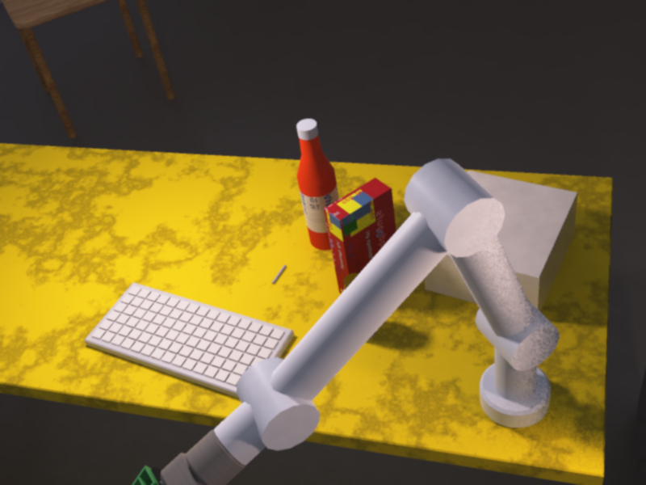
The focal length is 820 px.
(1) How far away from the viewer does the bottle at <315, 183> sit? Round it.
Solution: The bottle at <315, 183> sits about 125 cm away.
(2) the keyboard at <186, 337> further than 200 cm from cam
Yes or no?
Solution: no
(3) Compute the depth of the spot at pixel <7, 349> in camera coordinates. Round it.
Solution: About 129 cm from the camera.
(4) How far do you reckon the bottle at <315, 183> is from the keyboard at <186, 337>? Round it.
Solution: About 30 cm, straight-line.
(5) The box at <359, 227> is how far from the camera? Round it.
Solution: 117 cm or so.
(6) does the spot at pixel <426, 153> sit closer to the lens than the spot at pixel <259, 325> does
Yes or no?
Solution: no
(7) Give me the range from the camera to the spot at pixel <517, 199>. Round it.
Solution: I'd estimate 124 cm.
